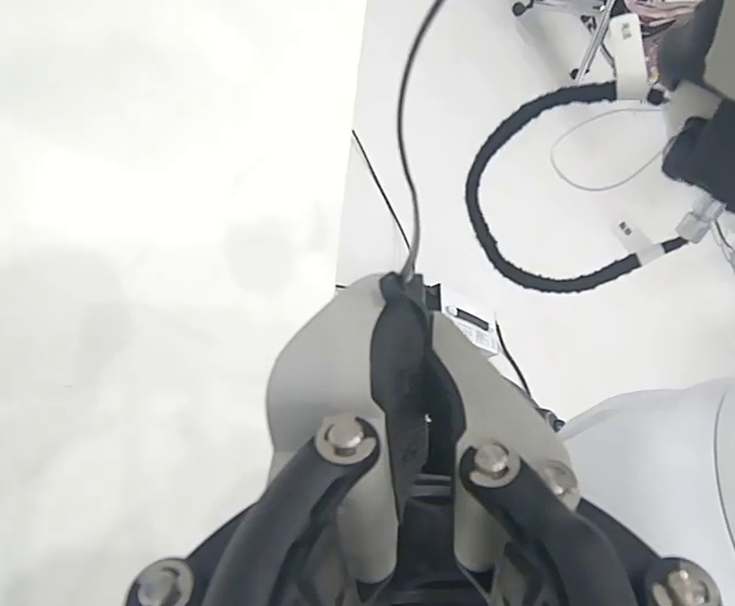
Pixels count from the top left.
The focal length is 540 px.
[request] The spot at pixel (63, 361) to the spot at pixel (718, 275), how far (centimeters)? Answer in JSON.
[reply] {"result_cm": 419.6}
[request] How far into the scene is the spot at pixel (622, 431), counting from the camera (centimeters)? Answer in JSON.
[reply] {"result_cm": 41.5}
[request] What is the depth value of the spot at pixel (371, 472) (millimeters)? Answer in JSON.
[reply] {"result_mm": 88}
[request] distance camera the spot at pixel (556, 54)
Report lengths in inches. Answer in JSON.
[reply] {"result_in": 115.8}
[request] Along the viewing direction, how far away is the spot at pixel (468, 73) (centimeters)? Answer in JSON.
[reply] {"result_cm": 217.4}
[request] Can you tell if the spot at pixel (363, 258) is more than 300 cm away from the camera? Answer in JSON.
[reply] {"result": false}
